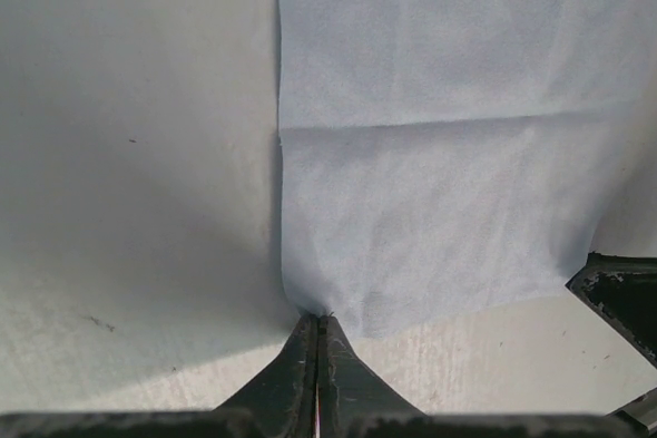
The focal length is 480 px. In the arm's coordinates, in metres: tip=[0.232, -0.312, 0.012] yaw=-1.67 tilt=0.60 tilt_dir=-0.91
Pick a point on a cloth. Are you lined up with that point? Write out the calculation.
Cloth: at (463, 106)
Going straight down, the gripper lands at: (312, 319)
Error right in the image ≈ 0.050 m
Error up in the image ≈ 0.061 m
Image right, in the arm's axes = (cos(yaw), sin(yaw)) = (cos(-1.67), sin(-1.67)) = (-0.099, -0.995)
Image up, in the arm's axes = (-sin(yaw), cos(yaw)) = (0.995, -0.099)
Move = error right * image right + error up * image up = 0.050 * (-0.099, -0.995) + 0.061 * (0.995, -0.099) = (0.056, -0.056) m
Goal = tip + move = (0.232, -0.312) + (0.056, -0.056) = (0.288, -0.368) m
Length of the move = sqrt(0.056^2 + (-0.056)^2) = 0.079 m
Lined up (within 0.02 m)? 0.079 >= 0.02, so no
